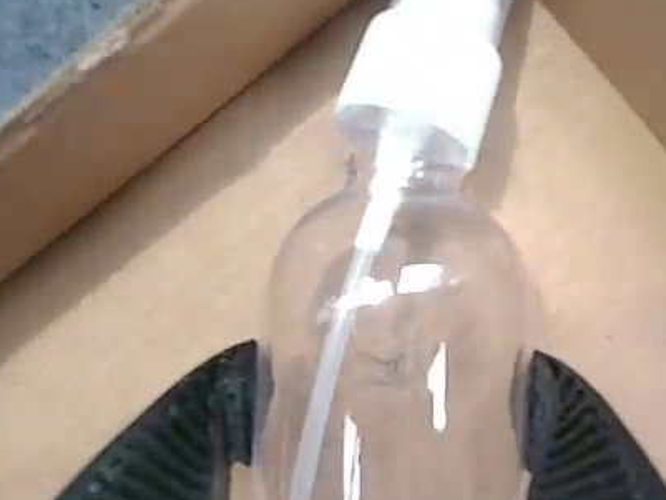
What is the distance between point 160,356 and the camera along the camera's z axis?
0.140m

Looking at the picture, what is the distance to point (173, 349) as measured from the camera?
0.140 m

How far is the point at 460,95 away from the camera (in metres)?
0.104

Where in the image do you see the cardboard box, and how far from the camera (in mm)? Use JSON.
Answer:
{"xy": [77, 113], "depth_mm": 105}

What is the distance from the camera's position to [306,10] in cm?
12.4

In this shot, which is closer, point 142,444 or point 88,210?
point 142,444

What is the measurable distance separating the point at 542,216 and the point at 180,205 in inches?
2.60

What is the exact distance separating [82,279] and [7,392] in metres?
0.025

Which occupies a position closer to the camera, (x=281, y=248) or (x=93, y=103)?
(x=93, y=103)

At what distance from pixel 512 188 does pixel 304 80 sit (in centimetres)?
4.3

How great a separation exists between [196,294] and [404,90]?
2.29 inches

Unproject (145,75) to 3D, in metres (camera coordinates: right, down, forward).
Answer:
(-0.027, -0.025, 0.108)

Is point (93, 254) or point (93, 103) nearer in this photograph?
point (93, 103)

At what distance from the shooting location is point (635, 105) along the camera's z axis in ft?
0.426

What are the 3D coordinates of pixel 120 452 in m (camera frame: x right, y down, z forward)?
(-0.027, 0.026, 0.098)

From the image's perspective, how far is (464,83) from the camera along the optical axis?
0.343 feet

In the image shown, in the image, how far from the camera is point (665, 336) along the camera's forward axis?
0.133 metres

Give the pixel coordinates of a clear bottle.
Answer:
(401, 311)

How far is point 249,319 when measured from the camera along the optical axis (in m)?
0.138
